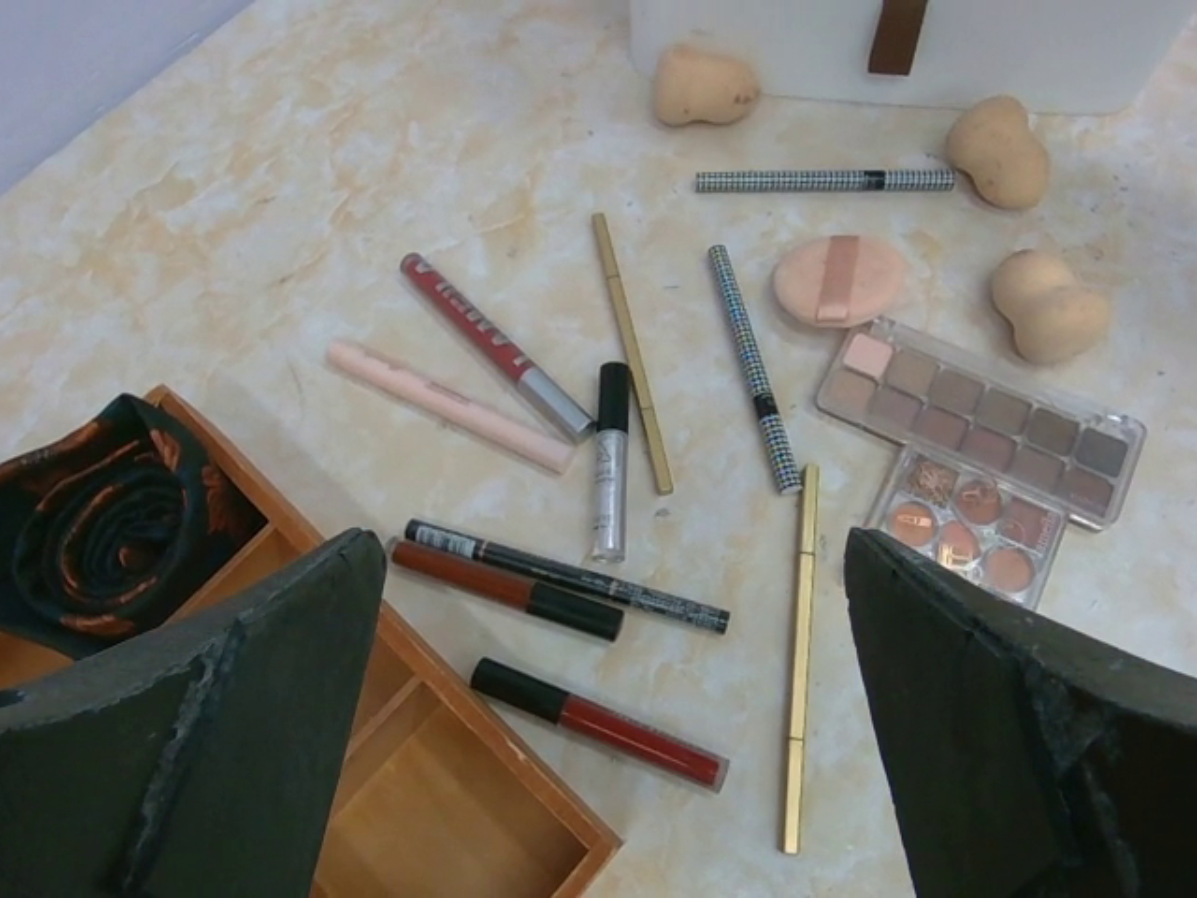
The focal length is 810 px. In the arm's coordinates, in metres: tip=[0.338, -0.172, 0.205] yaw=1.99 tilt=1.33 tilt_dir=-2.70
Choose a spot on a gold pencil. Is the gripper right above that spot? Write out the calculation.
Gold pencil: at (799, 655)
Spot straight below the gripper: (658, 709)
Error right in the image ≈ 0.056 m
Error up in the image ≈ 0.019 m
Image right, in the arm's axes = (cos(yaw), sin(yaw)) = (cos(1.99), sin(1.99)) = (-0.407, 0.913)
Image up, in the arm's axes = (-sin(yaw), cos(yaw)) = (-0.913, -0.407)
Move = error right × image right + error up × image up = 0.056 × (-0.407, 0.913) + 0.019 × (-0.913, -0.407) = (-0.040, 0.043) m
Target = tip + move = (0.338, -0.172) + (-0.040, 0.043) = (0.298, -0.129) m
Length of the move = √((-0.040)² + 0.043²) = 0.059 m
Lined up (within 0.02 m)? 0.059 ≥ 0.02, so no
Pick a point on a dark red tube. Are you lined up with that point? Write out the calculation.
Dark red tube: at (599, 721)
Spot straight below the gripper: (658, 709)
Error right in the image ≈ -0.021 m
Error up in the image ≈ -0.006 m
Image right, in the arm's axes = (cos(yaw), sin(yaw)) = (cos(1.99), sin(1.99)) = (-0.407, 0.913)
Image up, in the arm's axes = (-sin(yaw), cos(yaw)) = (-0.913, -0.407)
Move = error right × image right + error up × image up = -0.021 × (-0.407, 0.913) + (-0.006) × (-0.913, -0.407) = (0.014, -0.017) m
Target = tip + move = (0.338, -0.172) + (0.014, -0.017) = (0.352, -0.189) m
Length of the move = √(0.014² + (-0.017)²) = 0.022 m
Lined up (within 0.02 m)? 0.022 ≥ 0.02, so no
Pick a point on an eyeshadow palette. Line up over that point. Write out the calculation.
Eyeshadow palette: at (982, 412)
Spot straight below the gripper: (658, 709)
Error right in the image ≈ 0.146 m
Error up in the image ≈ 0.123 m
Image right, in the arm's axes = (cos(yaw), sin(yaw)) = (cos(1.99), sin(1.99)) = (-0.407, 0.913)
Image up, in the arm's axes = (-sin(yaw), cos(yaw)) = (-0.913, -0.407)
Move = error right × image right + error up × image up = 0.146 × (-0.407, 0.913) + 0.123 × (-0.913, -0.407) = (-0.172, 0.083) m
Target = tip + move = (0.338, -0.172) + (-0.172, 0.083) = (0.166, -0.089) m
Length of the move = √((-0.172)² + 0.083²) = 0.191 m
Lined up before the move (within 0.02 m)? 0.191 ≥ 0.02, so no
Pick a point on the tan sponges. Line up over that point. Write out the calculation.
Tan sponges: at (1048, 309)
Spot straight below the gripper: (658, 709)
Error right in the image ≈ 0.172 m
Error up in the image ≈ 0.158 m
Image right, in the arm's axes = (cos(yaw), sin(yaw)) = (cos(1.99), sin(1.99)) = (-0.407, 0.913)
Image up, in the arm's axes = (-sin(yaw), cos(yaw)) = (-0.913, -0.407)
Move = error right × image right + error up × image up = 0.172 × (-0.407, 0.913) + 0.158 × (-0.913, -0.407) = (-0.214, 0.093) m
Target = tip + move = (0.338, -0.172) + (-0.214, 0.093) = (0.124, -0.079) m
Length of the move = √((-0.214)² + 0.093²) = 0.233 m
Lined up before the move (within 0.02 m)? 0.233 ≥ 0.02, so no
